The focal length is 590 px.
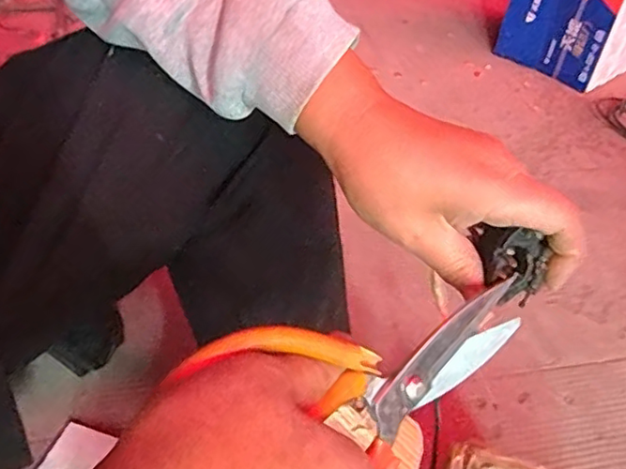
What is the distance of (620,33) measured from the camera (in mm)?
1232

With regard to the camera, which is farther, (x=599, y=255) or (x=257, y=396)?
(x=599, y=255)

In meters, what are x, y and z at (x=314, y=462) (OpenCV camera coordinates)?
(0.001, 0.070, 0.182)

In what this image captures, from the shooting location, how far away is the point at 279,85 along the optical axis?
0.978 ft

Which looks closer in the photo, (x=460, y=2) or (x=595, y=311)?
(x=595, y=311)

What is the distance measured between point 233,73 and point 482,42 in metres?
1.307

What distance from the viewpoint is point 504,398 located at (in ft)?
2.381

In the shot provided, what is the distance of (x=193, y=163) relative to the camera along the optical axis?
376 millimetres

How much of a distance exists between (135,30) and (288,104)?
0.292ft

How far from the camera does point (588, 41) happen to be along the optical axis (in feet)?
4.017

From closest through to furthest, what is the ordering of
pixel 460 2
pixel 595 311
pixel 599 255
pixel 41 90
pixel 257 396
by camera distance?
1. pixel 257 396
2. pixel 41 90
3. pixel 595 311
4. pixel 599 255
5. pixel 460 2

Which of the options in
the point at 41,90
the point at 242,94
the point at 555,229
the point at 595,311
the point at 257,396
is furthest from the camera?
the point at 595,311

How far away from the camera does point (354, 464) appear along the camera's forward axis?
194mm

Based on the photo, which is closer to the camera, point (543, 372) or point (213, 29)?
point (213, 29)

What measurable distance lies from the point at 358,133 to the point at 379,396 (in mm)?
124

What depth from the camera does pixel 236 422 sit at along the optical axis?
175 mm

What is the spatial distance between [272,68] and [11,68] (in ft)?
0.617

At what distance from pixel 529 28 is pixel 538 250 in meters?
1.198

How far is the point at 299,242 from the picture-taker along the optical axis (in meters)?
0.449

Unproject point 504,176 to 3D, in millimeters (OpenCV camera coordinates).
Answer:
(90, -27, 275)

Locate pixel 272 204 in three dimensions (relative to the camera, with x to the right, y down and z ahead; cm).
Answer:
(-2.8, -2.1, 40.7)

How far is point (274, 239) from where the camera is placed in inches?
16.76

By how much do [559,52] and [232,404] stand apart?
1.328 meters
